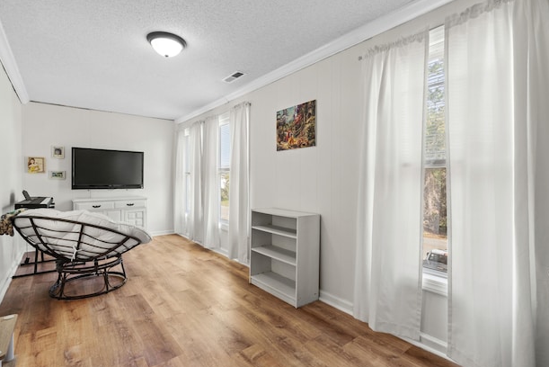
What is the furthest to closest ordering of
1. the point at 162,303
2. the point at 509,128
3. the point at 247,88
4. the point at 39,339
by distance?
the point at 247,88, the point at 162,303, the point at 39,339, the point at 509,128

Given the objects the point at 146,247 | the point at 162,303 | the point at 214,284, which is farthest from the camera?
the point at 146,247

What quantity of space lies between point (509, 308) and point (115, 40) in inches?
143

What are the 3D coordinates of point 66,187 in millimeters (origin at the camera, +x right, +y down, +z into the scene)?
(-3698, 71, 4912)

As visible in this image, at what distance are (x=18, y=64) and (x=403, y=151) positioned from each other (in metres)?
4.17

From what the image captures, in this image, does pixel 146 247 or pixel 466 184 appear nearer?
pixel 466 184

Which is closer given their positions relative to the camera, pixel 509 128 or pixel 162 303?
pixel 509 128

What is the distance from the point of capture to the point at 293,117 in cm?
317

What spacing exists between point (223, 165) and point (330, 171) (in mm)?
2270

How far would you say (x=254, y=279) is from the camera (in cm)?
322

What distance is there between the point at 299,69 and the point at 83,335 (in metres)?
3.15

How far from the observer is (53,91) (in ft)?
13.5

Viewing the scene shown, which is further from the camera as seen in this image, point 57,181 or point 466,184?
point 57,181

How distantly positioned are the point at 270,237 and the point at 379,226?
158cm

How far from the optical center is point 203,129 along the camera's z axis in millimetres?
4917

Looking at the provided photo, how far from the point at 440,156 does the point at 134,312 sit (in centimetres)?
286

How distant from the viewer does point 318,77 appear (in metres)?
2.88

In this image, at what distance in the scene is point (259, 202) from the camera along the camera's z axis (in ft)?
12.2

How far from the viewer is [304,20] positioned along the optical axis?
2.29 metres

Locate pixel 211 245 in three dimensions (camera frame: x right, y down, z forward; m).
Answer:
(-1.05, 1.02, 4.64)

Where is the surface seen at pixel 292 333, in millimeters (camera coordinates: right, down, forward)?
(140, 1182, 2211)

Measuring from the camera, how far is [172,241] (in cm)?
536

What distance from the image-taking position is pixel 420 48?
6.67 feet
